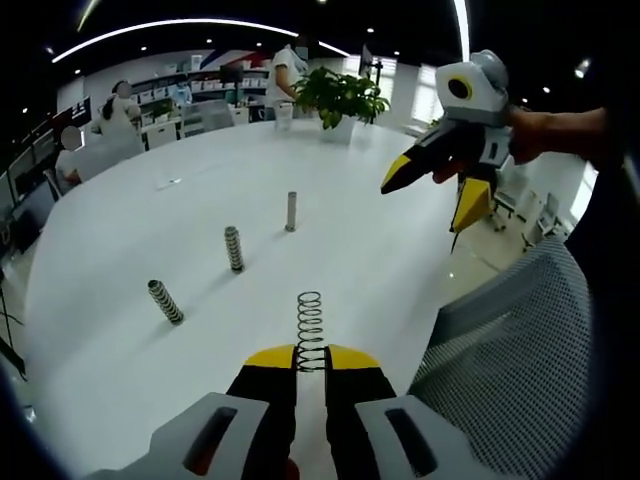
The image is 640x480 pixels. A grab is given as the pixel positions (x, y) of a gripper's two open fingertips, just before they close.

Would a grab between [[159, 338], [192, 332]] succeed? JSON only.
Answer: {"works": false, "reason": "misses"}

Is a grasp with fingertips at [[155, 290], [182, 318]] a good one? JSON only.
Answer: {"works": true}

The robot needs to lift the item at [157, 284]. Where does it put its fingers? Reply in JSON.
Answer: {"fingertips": [[156, 330], [178, 280]]}

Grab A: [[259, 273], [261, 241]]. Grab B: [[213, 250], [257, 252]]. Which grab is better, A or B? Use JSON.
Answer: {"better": "B", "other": "misses"}

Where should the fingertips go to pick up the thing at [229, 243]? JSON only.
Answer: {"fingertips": [[215, 251], [254, 251]]}

